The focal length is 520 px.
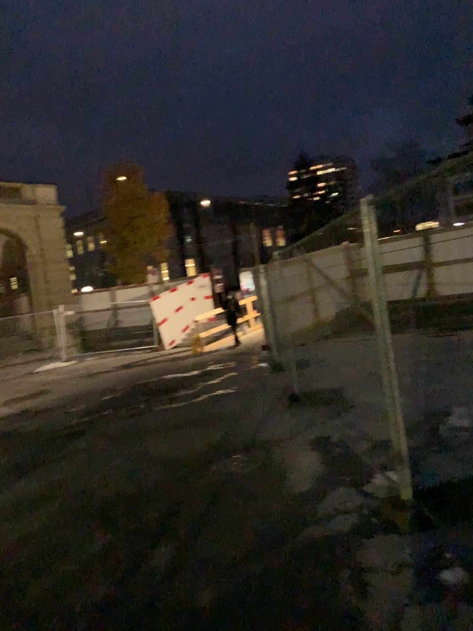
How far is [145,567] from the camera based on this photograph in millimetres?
3082

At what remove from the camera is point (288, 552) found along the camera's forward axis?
300 centimetres

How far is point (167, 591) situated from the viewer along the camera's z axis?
2.79m

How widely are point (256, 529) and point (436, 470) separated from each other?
1.23 metres

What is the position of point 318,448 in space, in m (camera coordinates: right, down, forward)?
(0.74, 1.26, 4.73)

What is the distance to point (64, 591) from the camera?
9.69 feet

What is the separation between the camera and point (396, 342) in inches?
123

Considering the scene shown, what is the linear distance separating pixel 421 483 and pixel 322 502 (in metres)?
0.77

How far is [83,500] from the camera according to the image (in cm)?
433

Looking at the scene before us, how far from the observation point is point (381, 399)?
3486mm

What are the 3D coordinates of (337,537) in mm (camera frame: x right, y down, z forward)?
(607, 1358, 3113)

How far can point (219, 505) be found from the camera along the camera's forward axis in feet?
12.7

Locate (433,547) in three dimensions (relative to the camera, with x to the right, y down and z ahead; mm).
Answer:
(1071, 1289, 2832)

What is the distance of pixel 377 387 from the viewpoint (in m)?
3.72
